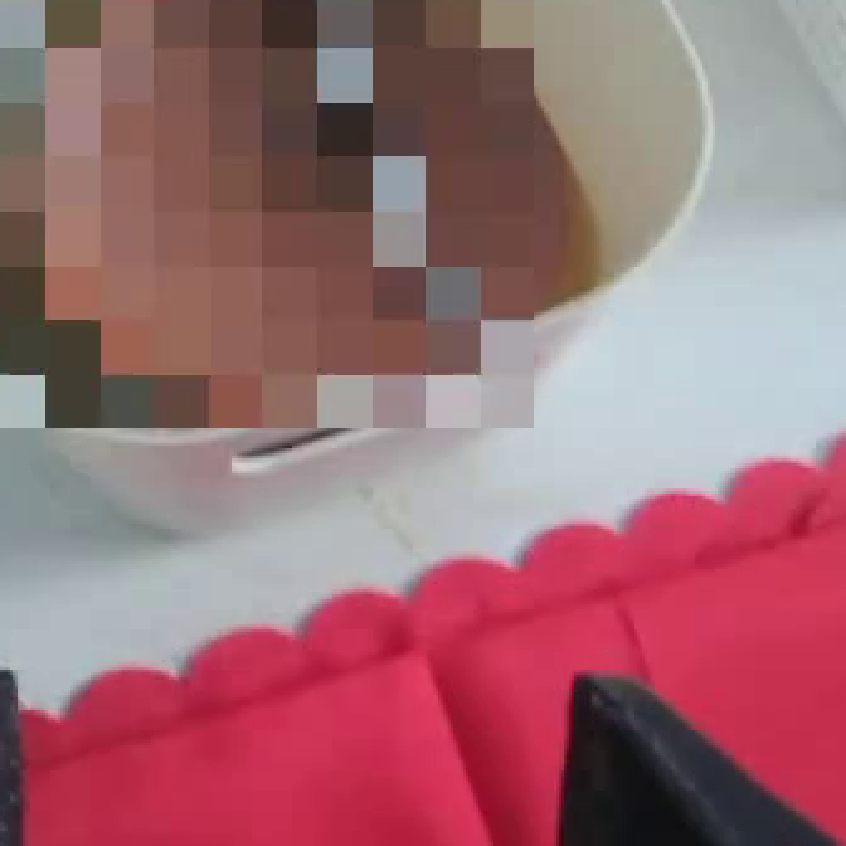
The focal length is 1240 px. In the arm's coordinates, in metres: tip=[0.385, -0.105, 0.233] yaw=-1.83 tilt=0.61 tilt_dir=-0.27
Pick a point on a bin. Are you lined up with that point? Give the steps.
Bin: at (169, 472)
Going straight down, the gripper lands at: (283, 753)
Gap right in the picture ~ -0.027 m
Gap up in the picture ~ 0.060 m
Picture right, in the arm's axes = (cos(yaw), sin(yaw)) = (cos(-1.83), sin(-1.83)) = (-0.256, -0.967)
Picture up, in the arm's axes = (-sin(yaw), cos(yaw)) = (0.967, -0.256)
Move = gap right * picture right + gap up * picture up = -0.027 * (-0.256, -0.967) + 0.060 * (0.967, -0.256) = (0.065, 0.011) m
Goal = tip + move = (0.385, -0.105) + (0.065, 0.011) = (0.450, -0.094) m
Distance to move = sqrt(0.065**2 + 0.011**2) = 0.066 m
Lined up (within 0.02 m)? 0.066 >= 0.02, so no
